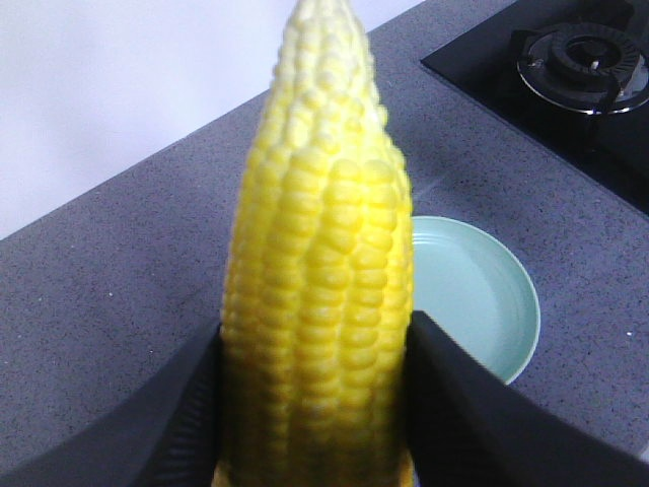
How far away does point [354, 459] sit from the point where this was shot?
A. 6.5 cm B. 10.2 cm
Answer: B
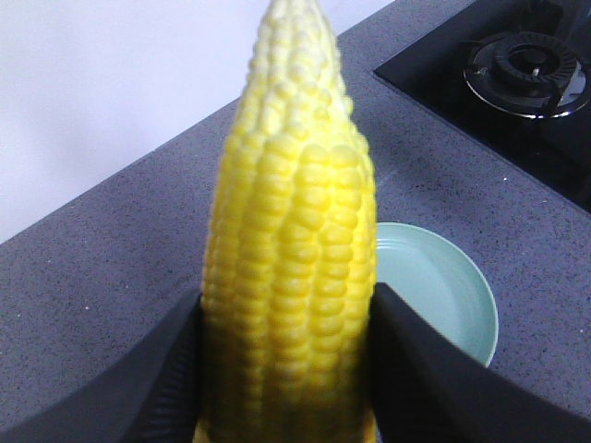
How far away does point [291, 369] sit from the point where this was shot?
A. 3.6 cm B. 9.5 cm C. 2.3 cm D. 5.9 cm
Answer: B
